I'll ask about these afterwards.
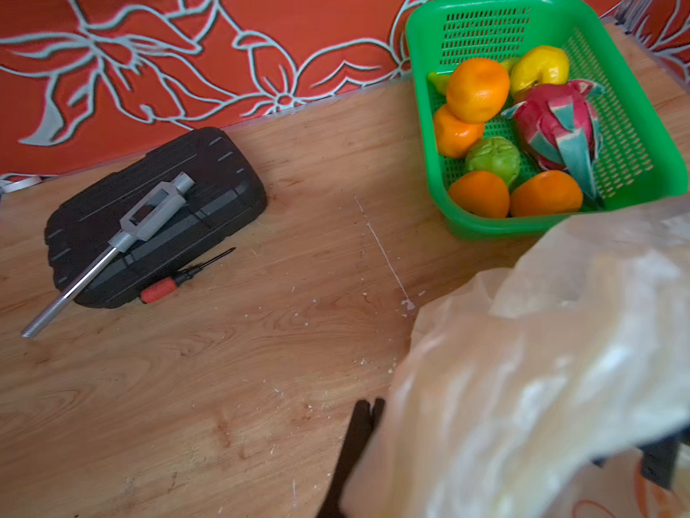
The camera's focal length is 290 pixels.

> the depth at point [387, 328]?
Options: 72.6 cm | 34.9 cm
34.9 cm
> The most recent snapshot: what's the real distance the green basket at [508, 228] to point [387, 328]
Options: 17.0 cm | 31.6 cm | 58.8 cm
17.0 cm
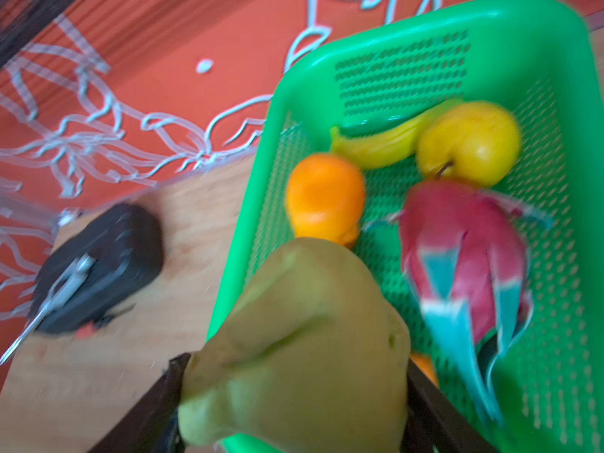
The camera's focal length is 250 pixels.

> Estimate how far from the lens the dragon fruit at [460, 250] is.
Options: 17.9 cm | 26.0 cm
17.9 cm
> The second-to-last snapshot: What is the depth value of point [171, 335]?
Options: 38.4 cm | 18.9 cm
38.4 cm
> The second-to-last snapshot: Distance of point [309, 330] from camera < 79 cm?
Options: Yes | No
Yes
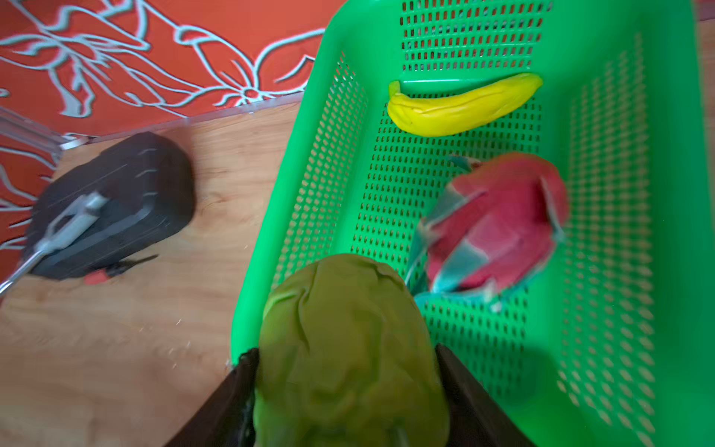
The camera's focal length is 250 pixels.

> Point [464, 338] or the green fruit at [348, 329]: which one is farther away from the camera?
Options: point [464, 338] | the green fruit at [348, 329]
point [464, 338]
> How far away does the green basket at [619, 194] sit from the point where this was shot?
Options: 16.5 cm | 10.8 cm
16.5 cm
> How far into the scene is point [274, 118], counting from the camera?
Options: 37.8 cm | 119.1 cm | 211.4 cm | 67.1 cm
37.8 cm
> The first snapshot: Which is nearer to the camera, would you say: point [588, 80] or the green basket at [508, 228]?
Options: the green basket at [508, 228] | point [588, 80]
the green basket at [508, 228]
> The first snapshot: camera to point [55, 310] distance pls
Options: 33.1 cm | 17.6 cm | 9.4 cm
33.1 cm
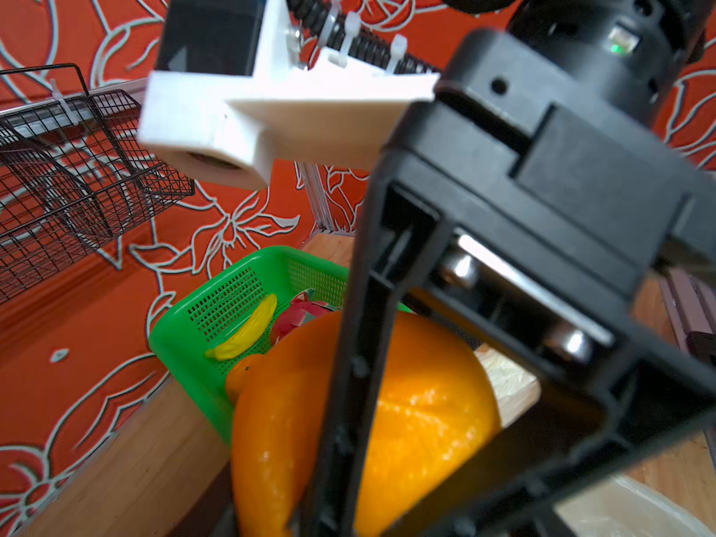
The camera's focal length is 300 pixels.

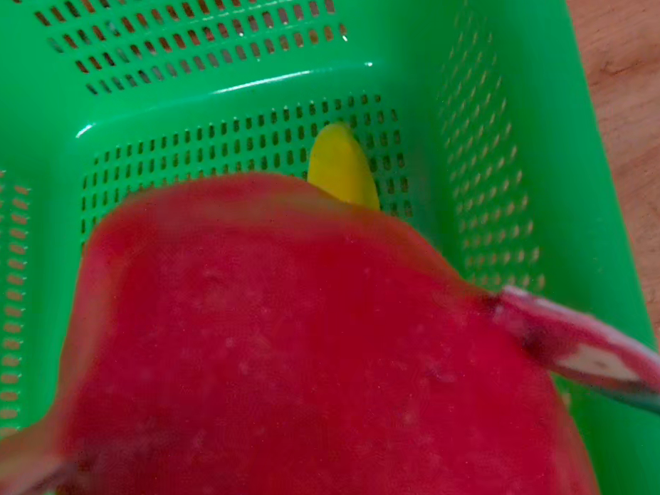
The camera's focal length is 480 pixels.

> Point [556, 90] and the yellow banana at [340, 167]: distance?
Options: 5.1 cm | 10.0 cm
10.0 cm
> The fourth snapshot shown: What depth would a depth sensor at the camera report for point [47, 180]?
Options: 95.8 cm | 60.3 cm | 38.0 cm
38.0 cm
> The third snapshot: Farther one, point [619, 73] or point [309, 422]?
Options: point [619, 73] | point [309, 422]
point [619, 73]
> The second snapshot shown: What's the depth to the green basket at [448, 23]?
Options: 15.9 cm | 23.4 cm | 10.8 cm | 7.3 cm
23.4 cm
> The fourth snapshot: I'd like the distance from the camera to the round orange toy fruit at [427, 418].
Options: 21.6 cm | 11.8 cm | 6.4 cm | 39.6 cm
6.4 cm
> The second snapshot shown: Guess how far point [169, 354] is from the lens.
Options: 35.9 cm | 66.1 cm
35.9 cm
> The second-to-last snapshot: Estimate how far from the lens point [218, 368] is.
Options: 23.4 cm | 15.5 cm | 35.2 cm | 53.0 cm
53.0 cm
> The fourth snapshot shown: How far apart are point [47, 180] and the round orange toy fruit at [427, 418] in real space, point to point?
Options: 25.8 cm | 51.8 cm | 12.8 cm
51.8 cm
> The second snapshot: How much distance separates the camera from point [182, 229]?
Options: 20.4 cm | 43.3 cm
43.3 cm
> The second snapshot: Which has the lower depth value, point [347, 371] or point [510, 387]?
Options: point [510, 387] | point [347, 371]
point [347, 371]
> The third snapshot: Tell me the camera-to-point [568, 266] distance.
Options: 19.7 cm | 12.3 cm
19.7 cm
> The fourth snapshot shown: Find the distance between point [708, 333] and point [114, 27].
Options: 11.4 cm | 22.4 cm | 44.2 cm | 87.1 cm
87.1 cm
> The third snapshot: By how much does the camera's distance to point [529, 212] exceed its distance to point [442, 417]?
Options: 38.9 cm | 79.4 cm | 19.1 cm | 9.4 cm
9.4 cm
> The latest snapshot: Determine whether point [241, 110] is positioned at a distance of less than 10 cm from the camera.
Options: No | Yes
No
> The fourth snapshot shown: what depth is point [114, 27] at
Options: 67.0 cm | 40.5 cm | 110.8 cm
40.5 cm
